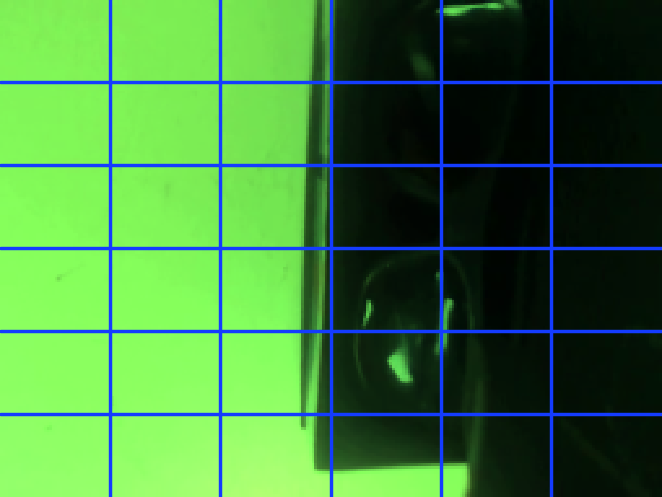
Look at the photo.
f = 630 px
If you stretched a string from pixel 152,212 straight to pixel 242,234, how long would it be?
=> 1.2in
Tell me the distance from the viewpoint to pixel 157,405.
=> 8.7in
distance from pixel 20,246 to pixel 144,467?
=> 3.4in
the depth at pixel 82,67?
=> 7.8in
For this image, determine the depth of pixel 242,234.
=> 8.4in
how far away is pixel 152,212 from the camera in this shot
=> 8.2in
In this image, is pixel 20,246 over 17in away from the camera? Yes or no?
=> No
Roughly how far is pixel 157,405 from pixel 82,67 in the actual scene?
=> 4.5in
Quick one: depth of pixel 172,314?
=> 8.5in
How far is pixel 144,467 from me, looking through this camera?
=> 8.8in
